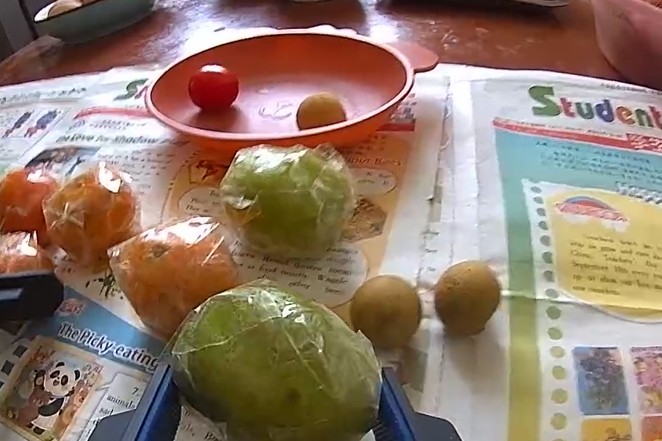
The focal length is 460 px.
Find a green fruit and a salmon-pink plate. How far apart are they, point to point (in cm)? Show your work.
Green fruit: pixel (265, 360), depth ≈ 10.1 cm
Salmon-pink plate: pixel (281, 68), depth ≈ 28.7 cm
Offset across the image ≈ 15.4 cm
Depth offset = 28.7 − 10.1 = 18.6 cm
Straight-line distance = √(offset across the image² + depth offset²) = √(15.4² + 18.6²) = 24.1 cm
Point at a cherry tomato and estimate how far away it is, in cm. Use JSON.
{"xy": [211, 88], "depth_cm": 25.4}
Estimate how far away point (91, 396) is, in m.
0.152
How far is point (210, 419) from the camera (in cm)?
10.7
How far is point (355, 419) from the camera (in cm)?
10.1
